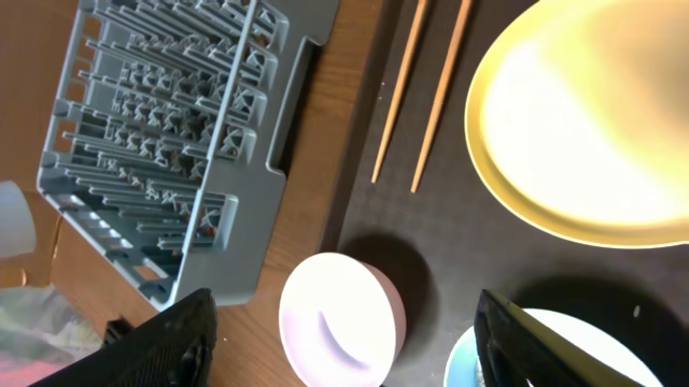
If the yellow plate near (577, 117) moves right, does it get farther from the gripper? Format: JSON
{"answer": true}
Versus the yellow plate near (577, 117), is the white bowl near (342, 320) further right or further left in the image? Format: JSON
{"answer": "left"}
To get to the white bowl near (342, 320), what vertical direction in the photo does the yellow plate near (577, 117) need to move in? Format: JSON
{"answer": "down"}
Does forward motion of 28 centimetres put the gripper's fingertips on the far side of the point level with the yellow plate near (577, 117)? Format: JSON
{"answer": true}
